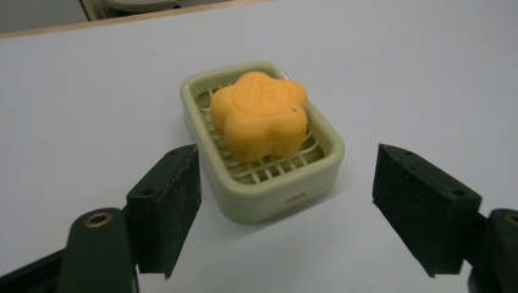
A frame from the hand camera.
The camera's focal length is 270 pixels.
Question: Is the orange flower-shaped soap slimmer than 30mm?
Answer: no

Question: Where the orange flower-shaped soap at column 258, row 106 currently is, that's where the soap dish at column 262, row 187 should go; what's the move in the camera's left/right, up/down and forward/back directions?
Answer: 2mm to the left / 46mm up / 12mm forward

